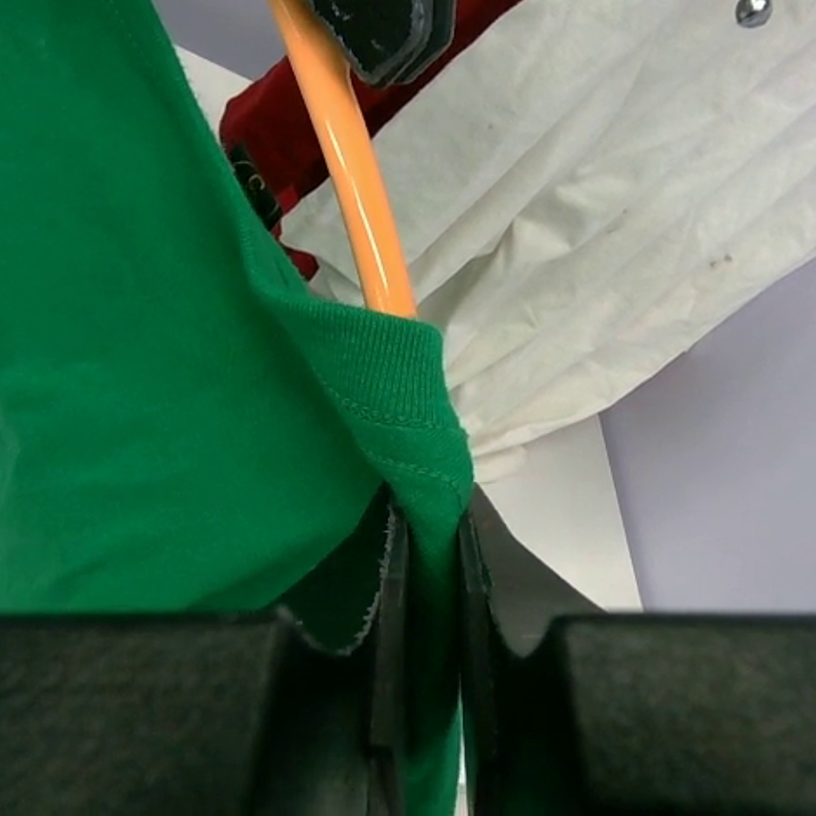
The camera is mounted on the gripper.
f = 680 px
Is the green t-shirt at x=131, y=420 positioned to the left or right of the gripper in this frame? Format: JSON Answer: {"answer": "left"}
